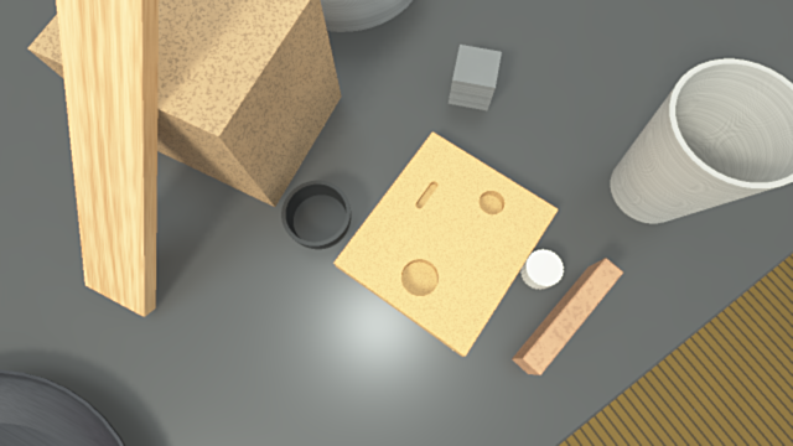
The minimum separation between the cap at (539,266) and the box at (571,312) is 1.1 centimeters.
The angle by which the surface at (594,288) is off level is 1 deg.
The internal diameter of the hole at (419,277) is 2.5 centimeters.
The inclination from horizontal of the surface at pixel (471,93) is 90 deg.
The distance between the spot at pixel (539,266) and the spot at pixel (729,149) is 13.9 centimeters.
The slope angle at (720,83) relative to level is 83 deg.
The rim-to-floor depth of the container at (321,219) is 1.7 centimeters.
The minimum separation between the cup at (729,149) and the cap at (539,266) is 6.4 centimeters.
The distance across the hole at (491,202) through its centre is 1.8 centimeters.
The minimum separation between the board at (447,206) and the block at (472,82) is 3.5 centimeters.
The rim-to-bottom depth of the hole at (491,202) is 0.9 centimeters.
